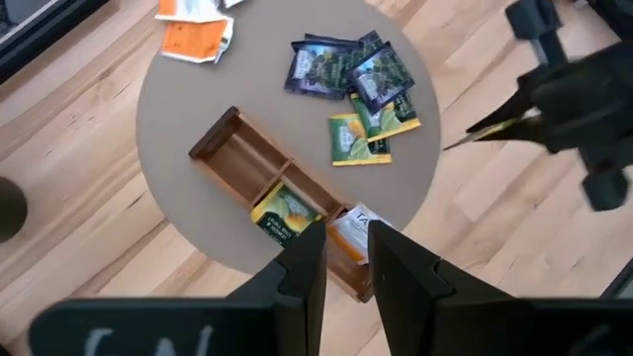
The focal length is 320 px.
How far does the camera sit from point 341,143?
0.40m

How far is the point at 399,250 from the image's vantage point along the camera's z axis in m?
0.08

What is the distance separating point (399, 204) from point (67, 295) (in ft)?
1.33

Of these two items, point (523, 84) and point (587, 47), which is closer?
point (523, 84)

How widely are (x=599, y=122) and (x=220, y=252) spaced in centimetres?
36.8

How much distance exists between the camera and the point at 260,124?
0.40 m

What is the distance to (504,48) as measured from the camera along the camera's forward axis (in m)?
0.44

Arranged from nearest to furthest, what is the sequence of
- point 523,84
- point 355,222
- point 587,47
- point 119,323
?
point 119,323, point 523,84, point 355,222, point 587,47

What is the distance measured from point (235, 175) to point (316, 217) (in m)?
0.11

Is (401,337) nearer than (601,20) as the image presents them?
Yes

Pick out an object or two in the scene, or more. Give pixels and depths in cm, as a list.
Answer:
- round grey mat [179,119]: 38.5 cm
- yellow-green sachet [282,212]: 34.4 cm
- long narrow brown wooden tray [238,159]: 38.2 cm

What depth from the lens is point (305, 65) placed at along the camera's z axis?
0.39m

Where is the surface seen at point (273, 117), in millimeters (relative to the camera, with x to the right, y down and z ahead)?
(-57, -79, 398)

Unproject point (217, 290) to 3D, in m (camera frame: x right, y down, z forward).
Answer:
(-0.122, 0.130, 0.380)

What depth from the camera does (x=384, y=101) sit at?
40.5 cm

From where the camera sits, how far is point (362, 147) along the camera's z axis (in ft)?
1.32

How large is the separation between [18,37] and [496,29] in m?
0.59

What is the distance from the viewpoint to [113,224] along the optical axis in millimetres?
371
